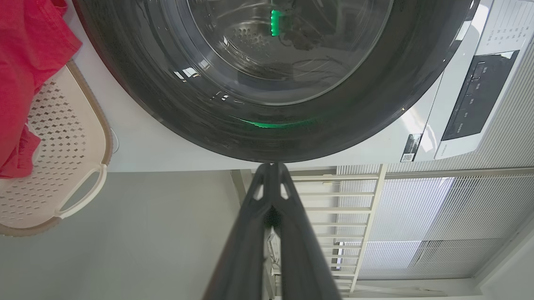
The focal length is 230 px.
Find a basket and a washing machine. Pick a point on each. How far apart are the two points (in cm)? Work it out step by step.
Basket: at (17, 204), depth ≈ 30.9 cm
Washing machine: at (303, 67), depth ≈ 35.4 cm
Gap in the image plane ≈ 46.5 cm
Depth gap = 35.4 - 30.9 = 4.5 cm
Straight-line distance = √(gap in the image plane² + depth gap²) = √(46.5² + 4.5²) = 46.7 cm
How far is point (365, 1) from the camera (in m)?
0.29
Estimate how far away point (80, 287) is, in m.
0.46
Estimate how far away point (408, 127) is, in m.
0.38
